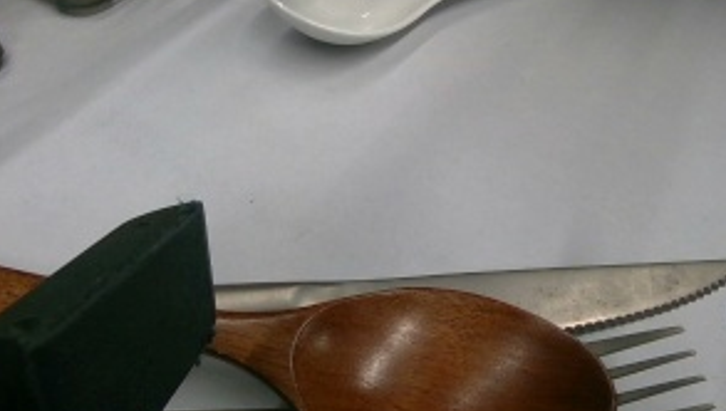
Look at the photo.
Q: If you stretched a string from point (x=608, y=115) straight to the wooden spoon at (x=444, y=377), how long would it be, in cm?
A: 12.1 cm
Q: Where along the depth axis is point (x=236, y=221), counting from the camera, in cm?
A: 15.0 cm
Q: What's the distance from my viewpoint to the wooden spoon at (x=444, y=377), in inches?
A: 4.4 in
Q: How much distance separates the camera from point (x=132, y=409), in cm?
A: 7.4 cm
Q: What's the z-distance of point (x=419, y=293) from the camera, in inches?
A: 4.9 in
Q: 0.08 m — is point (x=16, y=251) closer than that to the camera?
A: No
